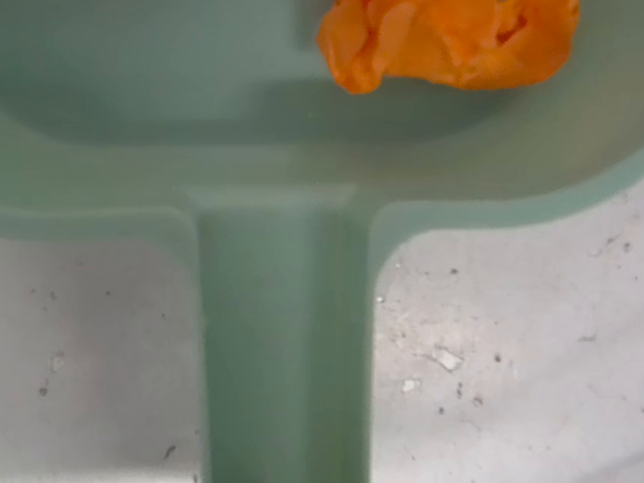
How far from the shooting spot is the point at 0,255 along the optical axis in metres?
0.096

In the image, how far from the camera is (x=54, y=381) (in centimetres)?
10.5

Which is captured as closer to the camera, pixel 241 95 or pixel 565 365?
pixel 241 95

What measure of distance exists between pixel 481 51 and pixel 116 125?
0.066m

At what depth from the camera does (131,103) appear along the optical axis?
0.304ft

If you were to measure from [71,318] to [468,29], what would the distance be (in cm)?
9.2

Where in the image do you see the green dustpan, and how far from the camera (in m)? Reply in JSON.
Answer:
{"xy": [267, 128], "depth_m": 0.099}

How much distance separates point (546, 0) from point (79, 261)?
3.89 inches

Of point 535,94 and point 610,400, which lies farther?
point 610,400

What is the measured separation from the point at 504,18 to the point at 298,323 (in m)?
0.063

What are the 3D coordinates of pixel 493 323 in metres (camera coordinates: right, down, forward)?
(0.036, 0.017, 0.123)

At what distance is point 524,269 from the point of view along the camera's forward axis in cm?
12.1

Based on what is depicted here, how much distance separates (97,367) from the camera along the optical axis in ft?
0.347

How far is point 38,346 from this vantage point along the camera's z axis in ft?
0.334

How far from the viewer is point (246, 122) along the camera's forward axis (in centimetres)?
9.8

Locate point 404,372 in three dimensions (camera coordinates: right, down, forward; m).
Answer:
(0.017, 0.027, 0.121)

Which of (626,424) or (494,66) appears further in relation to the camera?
(626,424)

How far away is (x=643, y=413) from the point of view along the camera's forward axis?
0.448 feet
